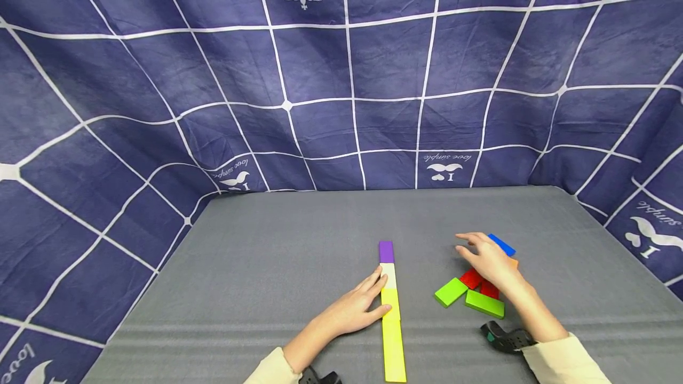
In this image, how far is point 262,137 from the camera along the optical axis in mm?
624

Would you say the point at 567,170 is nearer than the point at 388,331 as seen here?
No

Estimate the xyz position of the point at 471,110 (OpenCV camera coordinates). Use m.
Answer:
(0.279, -0.201, 0.545)

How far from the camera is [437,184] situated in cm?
71.8

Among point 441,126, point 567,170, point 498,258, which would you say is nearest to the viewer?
point 498,258

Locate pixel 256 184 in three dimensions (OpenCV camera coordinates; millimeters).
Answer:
(-268, -24, 739)

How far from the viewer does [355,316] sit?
1.323ft

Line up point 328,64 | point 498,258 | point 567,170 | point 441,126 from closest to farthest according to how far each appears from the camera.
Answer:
point 498,258 → point 328,64 → point 441,126 → point 567,170

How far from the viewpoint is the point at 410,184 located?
2.379ft

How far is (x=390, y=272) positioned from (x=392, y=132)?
0.36m

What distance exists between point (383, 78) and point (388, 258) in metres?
0.41

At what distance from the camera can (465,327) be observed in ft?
1.36

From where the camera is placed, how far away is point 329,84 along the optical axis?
538mm

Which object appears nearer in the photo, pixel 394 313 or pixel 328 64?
pixel 394 313

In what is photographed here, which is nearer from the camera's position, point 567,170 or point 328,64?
point 328,64

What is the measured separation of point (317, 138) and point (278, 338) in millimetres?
464

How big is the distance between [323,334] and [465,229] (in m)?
0.41

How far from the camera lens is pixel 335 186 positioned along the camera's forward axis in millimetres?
716

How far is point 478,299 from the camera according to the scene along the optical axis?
1.415ft

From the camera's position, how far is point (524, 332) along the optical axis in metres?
0.35

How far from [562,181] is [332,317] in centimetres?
72.0

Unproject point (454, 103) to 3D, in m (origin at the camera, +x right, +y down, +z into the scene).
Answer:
(0.236, -0.214, 0.532)

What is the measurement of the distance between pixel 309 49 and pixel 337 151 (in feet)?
0.84
